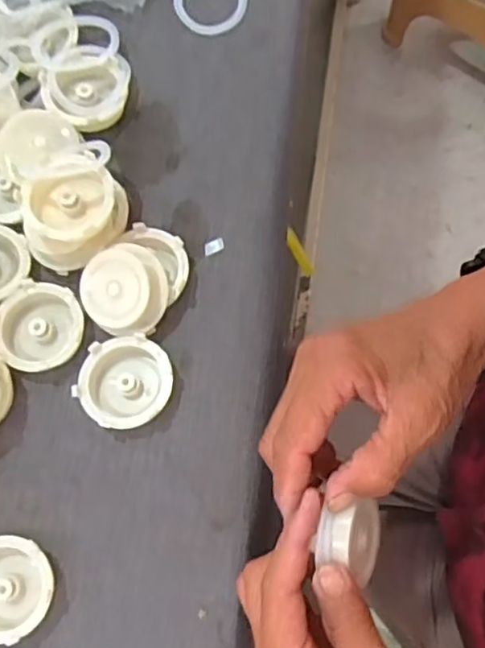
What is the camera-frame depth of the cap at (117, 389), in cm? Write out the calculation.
Opposite edges: (72, 388), (173, 388)
Actual size across the line of sight ≈ 6.4 cm
Size in pixels = 173 − 72 = 101 px
Focal length ≈ 640 px
Distance = focal length × actual size ÷ size in pixels = 640 × 6.4 ÷ 101 = 40.6 cm
